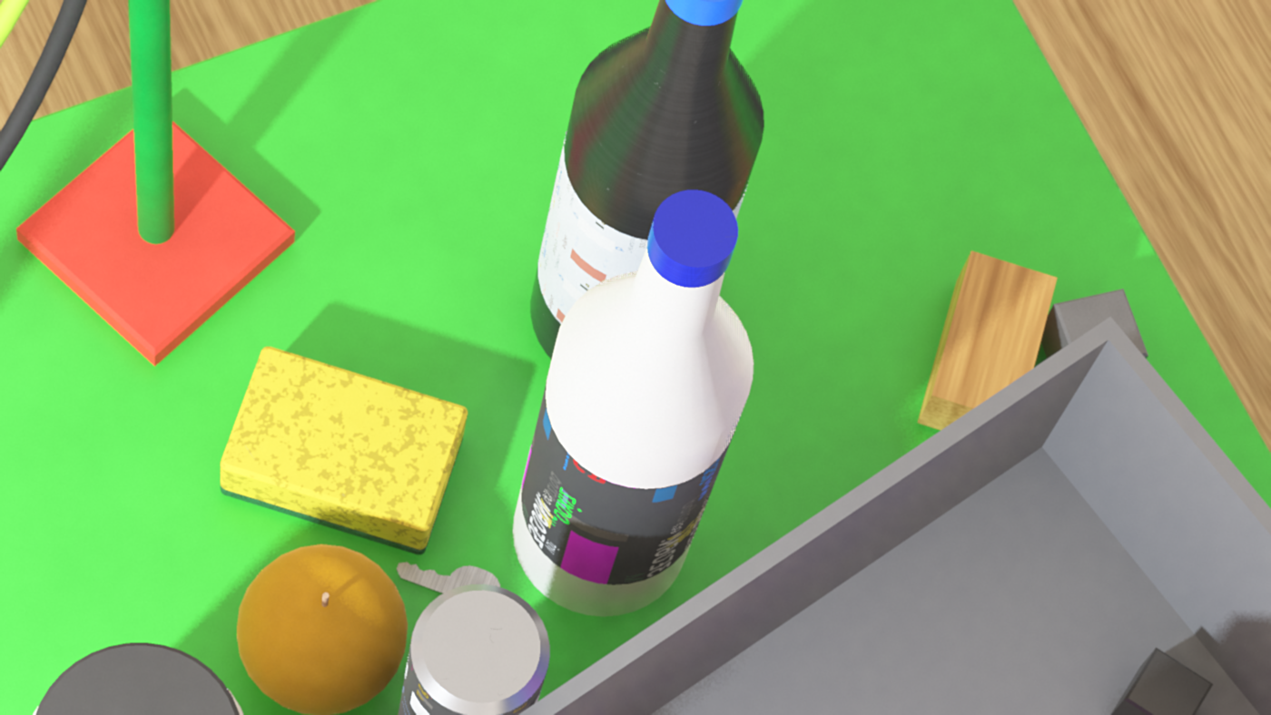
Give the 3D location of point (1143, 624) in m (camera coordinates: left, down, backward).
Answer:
(-0.220, 0.116, -1.417)

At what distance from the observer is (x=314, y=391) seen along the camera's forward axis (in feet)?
4.545

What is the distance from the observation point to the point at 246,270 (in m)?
1.424

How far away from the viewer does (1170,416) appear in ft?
4.363

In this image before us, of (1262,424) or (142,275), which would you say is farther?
(1262,424)

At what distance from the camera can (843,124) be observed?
1505 mm

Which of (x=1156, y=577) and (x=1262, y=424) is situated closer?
(x=1156, y=577)

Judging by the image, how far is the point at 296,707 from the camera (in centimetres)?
132.9

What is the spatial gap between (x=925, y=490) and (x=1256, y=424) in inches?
40.59

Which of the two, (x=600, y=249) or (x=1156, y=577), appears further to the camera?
(x=1156, y=577)

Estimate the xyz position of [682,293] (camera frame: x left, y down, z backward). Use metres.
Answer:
(-0.016, -0.023, -1.152)

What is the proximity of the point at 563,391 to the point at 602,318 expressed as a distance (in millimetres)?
38

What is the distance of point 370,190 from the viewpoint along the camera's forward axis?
4.799 feet

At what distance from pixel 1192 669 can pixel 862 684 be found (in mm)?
145

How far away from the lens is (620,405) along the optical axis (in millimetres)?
1213

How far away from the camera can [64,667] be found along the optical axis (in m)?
1.357

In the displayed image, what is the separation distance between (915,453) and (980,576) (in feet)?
0.420
